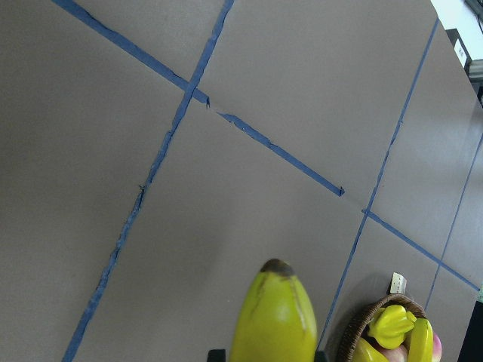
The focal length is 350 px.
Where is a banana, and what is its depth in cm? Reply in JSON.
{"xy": [275, 331], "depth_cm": 12.2}
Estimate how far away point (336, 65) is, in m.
0.491
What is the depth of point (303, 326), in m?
0.125
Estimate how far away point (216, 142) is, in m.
0.385
